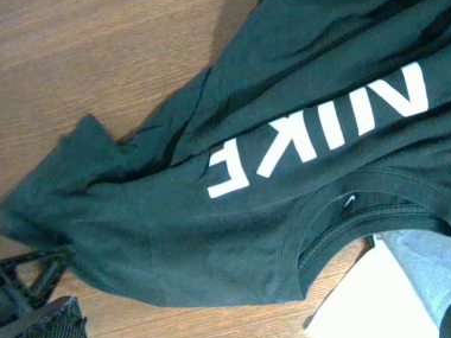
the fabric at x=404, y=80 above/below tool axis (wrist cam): 3 mm up
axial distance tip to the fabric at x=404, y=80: 308 mm
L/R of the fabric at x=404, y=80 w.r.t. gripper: Right
